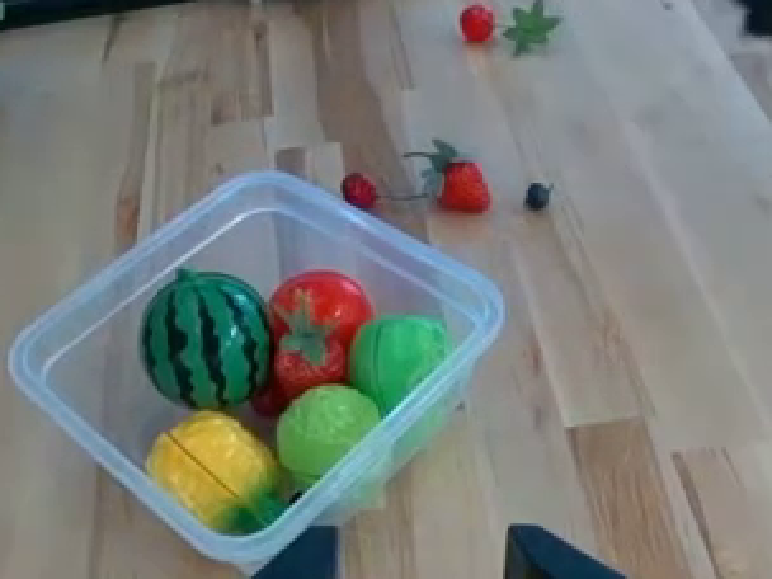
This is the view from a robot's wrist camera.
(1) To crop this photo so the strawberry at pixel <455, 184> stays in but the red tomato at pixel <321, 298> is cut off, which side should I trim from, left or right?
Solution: left
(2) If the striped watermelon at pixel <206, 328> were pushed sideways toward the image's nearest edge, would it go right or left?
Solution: left
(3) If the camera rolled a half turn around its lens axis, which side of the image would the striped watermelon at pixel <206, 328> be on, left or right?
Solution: right
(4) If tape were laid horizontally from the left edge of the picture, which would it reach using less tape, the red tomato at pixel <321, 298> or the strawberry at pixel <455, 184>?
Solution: the red tomato
